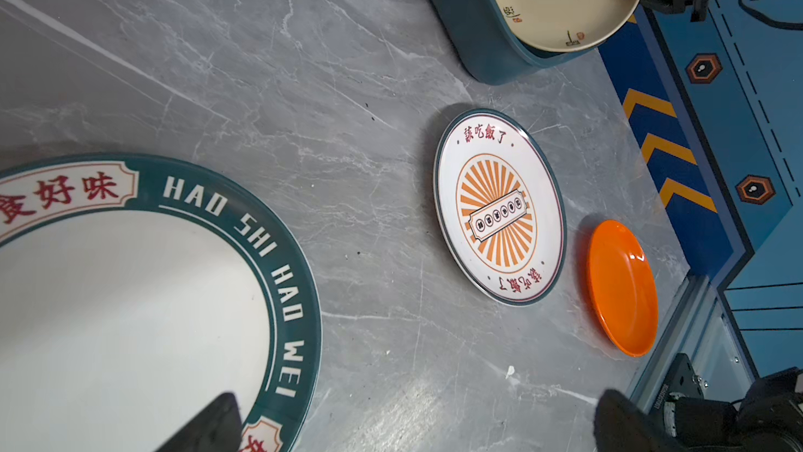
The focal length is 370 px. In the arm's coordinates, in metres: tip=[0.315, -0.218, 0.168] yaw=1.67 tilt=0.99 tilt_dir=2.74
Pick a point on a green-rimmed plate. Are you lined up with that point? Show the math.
Green-rimmed plate: pixel (115, 292)
Going straight down, the gripper lands at: (271, 379)
Gap right in the image ≈ -0.078 m
Gap up in the image ≈ 0.040 m
Image right, in the arm's axes = (cos(yaw), sin(yaw)) = (cos(1.67), sin(1.67)) = (-0.099, 0.995)
Image up, in the arm's axes = (-sin(yaw), cos(yaw)) = (-0.995, -0.099)
Move = gap right × image right + gap up × image up = -0.078 × (-0.099, 0.995) + 0.040 × (-0.995, -0.099) = (-0.032, -0.082) m
Target = tip + move = (0.315, -0.218) + (-0.032, -0.082) = (0.283, -0.300) m
Length of the move = √((-0.032)² + (-0.082)²) = 0.088 m
Lined up (within 0.02 m)? 0.088 ≥ 0.02, so no
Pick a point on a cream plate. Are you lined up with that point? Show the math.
Cream plate: pixel (562, 15)
Going straight down, the gripper lands at: (271, 379)
Gap right in the image ≈ 0.244 m
Gap up in the image ≈ 0.333 m
Image right, in the arm's axes = (cos(yaw), sin(yaw)) = (cos(1.67), sin(1.67)) = (-0.099, 0.995)
Image up, in the arm's axes = (-sin(yaw), cos(yaw)) = (-0.995, -0.099)
Move = gap right × image right + gap up × image up = 0.244 × (-0.099, 0.995) + 0.333 × (-0.995, -0.099) = (-0.355, 0.210) m
Target = tip + move = (0.315, -0.218) + (-0.355, 0.210) = (-0.040, -0.008) m
Length of the move = √((-0.355)² + 0.210²) = 0.412 m
Lined up (within 0.02 m)? 0.412 ≥ 0.02, so no
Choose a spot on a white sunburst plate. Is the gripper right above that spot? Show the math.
White sunburst plate: pixel (496, 194)
Going straight down, the gripper lands at: (271, 379)
Gap right in the image ≈ 0.199 m
Gap up in the image ≈ 0.150 m
Image right, in the arm's axes = (cos(yaw), sin(yaw)) = (cos(1.67), sin(1.67)) = (-0.099, 0.995)
Image up, in the arm's axes = (-sin(yaw), cos(yaw)) = (-0.995, -0.099)
Move = gap right × image right + gap up × image up = 0.199 × (-0.099, 0.995) + 0.150 × (-0.995, -0.099) = (-0.169, 0.183) m
Target = tip + move = (0.315, -0.218) + (-0.169, 0.183) = (0.146, -0.035) m
Length of the move = √((-0.169)² + 0.183²) = 0.249 m
Lined up (within 0.02 m)? 0.249 ≥ 0.02, so no
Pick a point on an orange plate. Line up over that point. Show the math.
Orange plate: pixel (620, 279)
Going straight down, the gripper lands at: (271, 379)
Gap right in the image ≈ 0.415 m
Gap up in the image ≈ 0.090 m
Image right, in the arm's axes = (cos(yaw), sin(yaw)) = (cos(1.67), sin(1.67)) = (-0.099, 0.995)
Image up, in the arm's axes = (-sin(yaw), cos(yaw)) = (-0.995, -0.099)
Move = gap right × image right + gap up × image up = 0.415 × (-0.099, 0.995) + 0.090 × (-0.995, -0.099) = (-0.131, 0.404) m
Target = tip + move = (0.315, -0.218) + (-0.131, 0.404) = (0.184, 0.186) m
Length of the move = √((-0.131)² + 0.404²) = 0.425 m
Lined up already (within 0.02 m)? 0.425 ≥ 0.02, so no
